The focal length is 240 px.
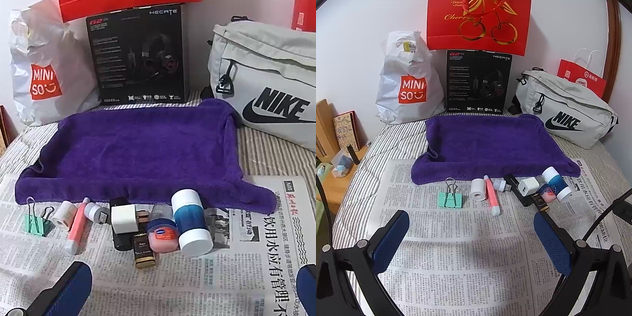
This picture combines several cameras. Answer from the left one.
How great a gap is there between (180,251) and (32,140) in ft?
1.49

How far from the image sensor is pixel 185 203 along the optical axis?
0.888 feet

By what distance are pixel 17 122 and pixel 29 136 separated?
1.136 ft

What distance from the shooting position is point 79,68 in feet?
1.68

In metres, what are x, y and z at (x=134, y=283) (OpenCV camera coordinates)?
(-0.028, 0.132, 0.231)

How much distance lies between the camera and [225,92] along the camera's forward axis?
0.42 meters

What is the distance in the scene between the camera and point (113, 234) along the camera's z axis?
27.8 centimetres

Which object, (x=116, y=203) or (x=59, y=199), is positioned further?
(x=59, y=199)

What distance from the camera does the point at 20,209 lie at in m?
0.35

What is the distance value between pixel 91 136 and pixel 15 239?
24.8 centimetres

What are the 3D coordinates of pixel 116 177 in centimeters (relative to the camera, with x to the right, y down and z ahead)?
(-6.5, 2.9, 36.9)

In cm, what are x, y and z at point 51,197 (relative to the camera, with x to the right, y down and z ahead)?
(-16.8, 5.5, 34.8)

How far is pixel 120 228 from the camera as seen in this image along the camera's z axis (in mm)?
266

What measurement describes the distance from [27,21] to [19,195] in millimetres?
327

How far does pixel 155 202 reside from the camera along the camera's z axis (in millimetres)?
317

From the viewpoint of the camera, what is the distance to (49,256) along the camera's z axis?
0.27 metres

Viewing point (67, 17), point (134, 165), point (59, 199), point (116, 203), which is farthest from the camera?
point (67, 17)

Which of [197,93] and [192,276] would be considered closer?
[192,276]

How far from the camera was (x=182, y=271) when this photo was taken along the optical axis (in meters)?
0.24

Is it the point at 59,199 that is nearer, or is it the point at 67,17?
the point at 59,199

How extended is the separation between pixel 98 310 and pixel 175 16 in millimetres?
500

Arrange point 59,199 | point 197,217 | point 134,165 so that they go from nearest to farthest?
point 197,217, point 59,199, point 134,165

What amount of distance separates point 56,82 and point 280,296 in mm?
548
